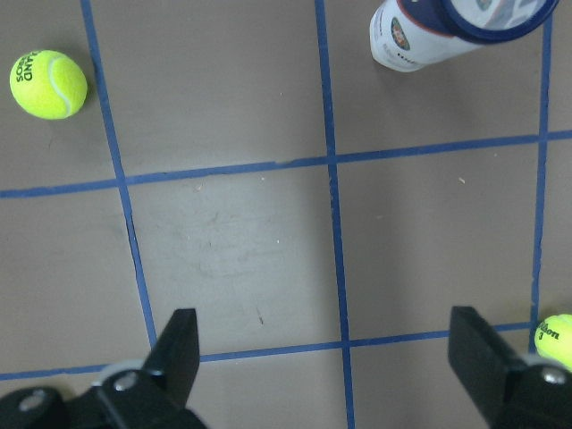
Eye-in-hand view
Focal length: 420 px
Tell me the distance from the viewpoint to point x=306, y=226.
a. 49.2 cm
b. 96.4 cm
a.
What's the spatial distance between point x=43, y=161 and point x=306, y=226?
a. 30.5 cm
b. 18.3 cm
a.
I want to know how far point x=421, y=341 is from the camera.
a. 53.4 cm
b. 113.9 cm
a.
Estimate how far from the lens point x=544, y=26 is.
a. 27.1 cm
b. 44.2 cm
b.
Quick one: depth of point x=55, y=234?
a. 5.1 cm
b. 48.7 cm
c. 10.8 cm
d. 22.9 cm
b.
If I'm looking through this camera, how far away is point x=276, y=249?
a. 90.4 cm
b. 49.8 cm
b.
